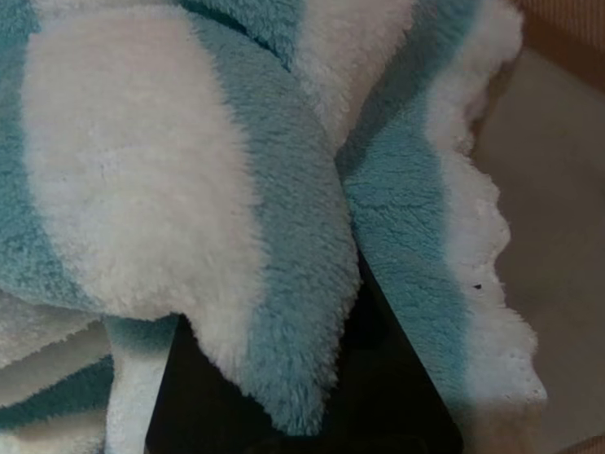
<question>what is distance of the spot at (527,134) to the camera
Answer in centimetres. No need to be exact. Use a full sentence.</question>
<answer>Relative to the camera, the spot at (527,134) sits at a depth of 15 centimetres.</answer>
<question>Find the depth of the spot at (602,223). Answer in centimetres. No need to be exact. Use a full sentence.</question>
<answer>The camera sees the spot at (602,223) at a depth of 15 centimetres.</answer>
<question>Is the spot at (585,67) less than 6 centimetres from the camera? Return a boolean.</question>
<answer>false</answer>
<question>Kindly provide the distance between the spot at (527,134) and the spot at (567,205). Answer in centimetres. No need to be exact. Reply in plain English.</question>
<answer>Straight-line distance, the spot at (527,134) to the spot at (567,205): 2 centimetres.</answer>
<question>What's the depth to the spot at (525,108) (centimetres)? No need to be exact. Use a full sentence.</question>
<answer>The spot at (525,108) is at a depth of 15 centimetres.</answer>
